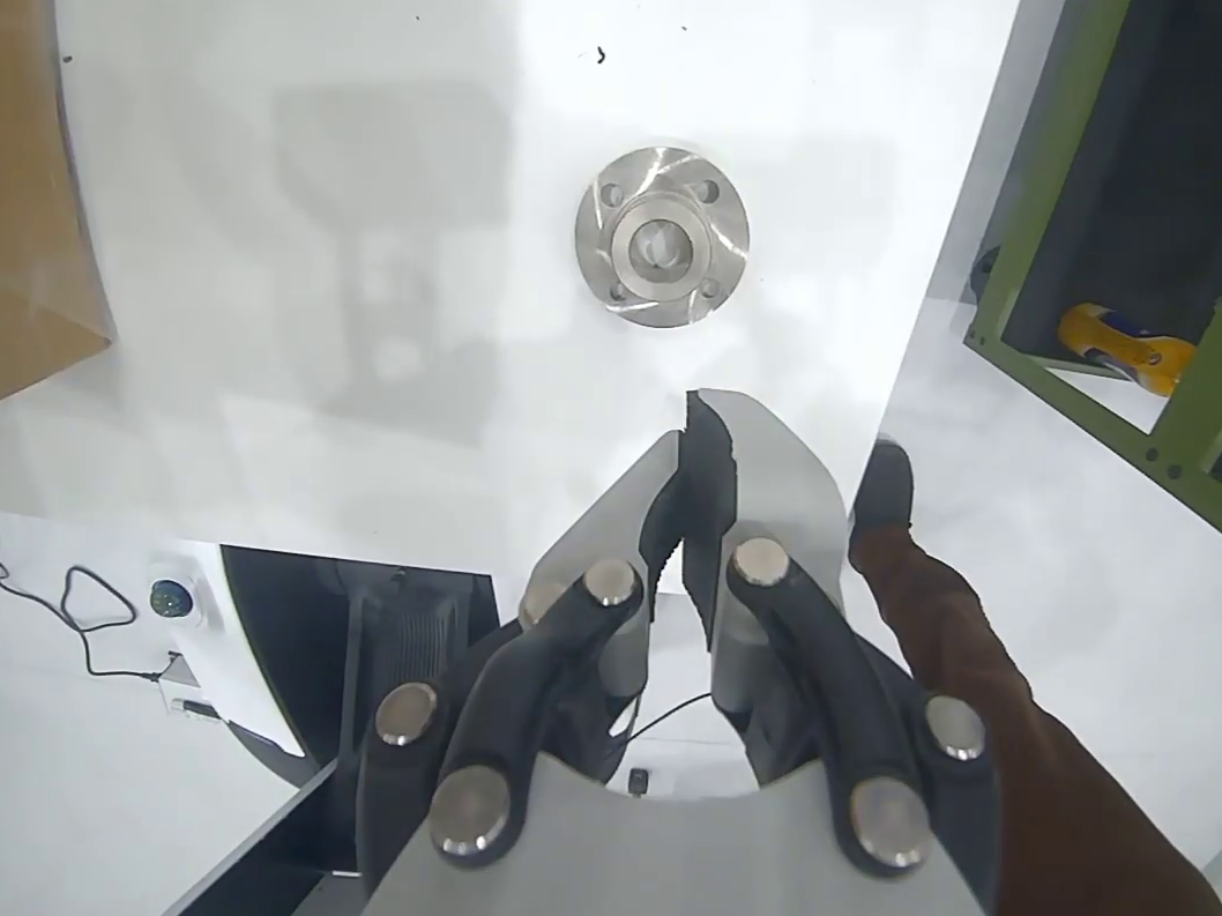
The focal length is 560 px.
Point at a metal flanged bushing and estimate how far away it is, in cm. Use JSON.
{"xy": [660, 225], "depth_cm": 18.0}
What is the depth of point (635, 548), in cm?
9.3
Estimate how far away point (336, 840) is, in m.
0.65
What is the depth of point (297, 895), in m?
0.59
